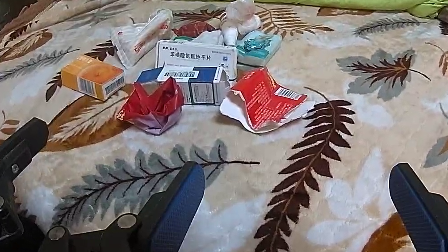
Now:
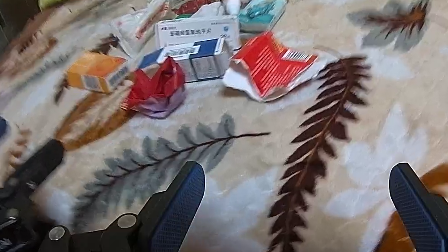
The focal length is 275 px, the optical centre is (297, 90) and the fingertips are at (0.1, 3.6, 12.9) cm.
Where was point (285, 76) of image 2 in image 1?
[276, 111]
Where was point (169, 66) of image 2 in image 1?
[170, 87]
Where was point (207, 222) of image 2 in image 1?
[195, 238]
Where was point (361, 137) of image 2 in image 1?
[342, 175]
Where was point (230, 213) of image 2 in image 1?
[218, 232]
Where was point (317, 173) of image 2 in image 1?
[301, 202]
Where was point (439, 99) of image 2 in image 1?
[415, 147]
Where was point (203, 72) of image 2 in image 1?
[199, 96]
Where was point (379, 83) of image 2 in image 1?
[362, 128]
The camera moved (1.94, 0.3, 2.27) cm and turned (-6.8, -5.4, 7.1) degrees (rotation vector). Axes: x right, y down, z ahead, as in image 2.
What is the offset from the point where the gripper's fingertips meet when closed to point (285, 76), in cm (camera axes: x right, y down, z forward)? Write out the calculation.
Match in image 1: (276, 111)
Lens distortion: small
Without the rotation = (276, 111) rotated by (6.8, 5.4, -7.1) degrees = (303, 79)
Disparity in x = 303 − 285 = 18 px
Pixels from centre = 303 − 297 = 6 px
Depth = (focal length × move right − pixels from centre × move ahead) / disparity = (275 × 1.94 − 6 × 2.27) / 18 = (533.5 − 13.62) / 18 = 519.88 / 18 = 28.9 cm
Right of the camera = (x − centre x) × depth / focal length = (285 − 297) × 28.9 / 275 = -1.3 cm
Down from the camera = (y − centre y) × depth / focal length = (76 − 90) × 28.9 / 275 = -1.5 cm
From the fingertips = (right, down, depth) − fingertips = (-1.3, -1.5, 28.9) − (0.1, 3.6, 12.9) = (-1.4, -5.1, 16.0) cm
Between the fingers? no
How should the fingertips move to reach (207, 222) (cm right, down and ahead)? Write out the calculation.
Match in image 1: (195, 238)
Lens distortion: large, but it has little effect on this depth
Without the rotation = (195, 238) rotated by (6.8, 5.4, -7.1) degrees = (244, 204)
Disparity in x = 244 − 207 = 37 px
Pixels from centre = 244 − 297 = -53 px
Depth = (focal length × move right − pixels from centre × move ahead) / disparity = (275 × 1.94 − (-53) × 2.27) / 37 = (533.5 − (-120.31)) / 37 = 653.81 / 37 = 17.7 cm
Right of the camera ≈ -6.6 cm
Down from the camera ≈ 9.6 cm
From the fingertips = (right, down, depth) − fingertips = (-6.6, 9.6, 17.7) − (0.1, 3.6, 12.9) = (-6.7, 6.0, 4.8) cm
Between the fingers? no
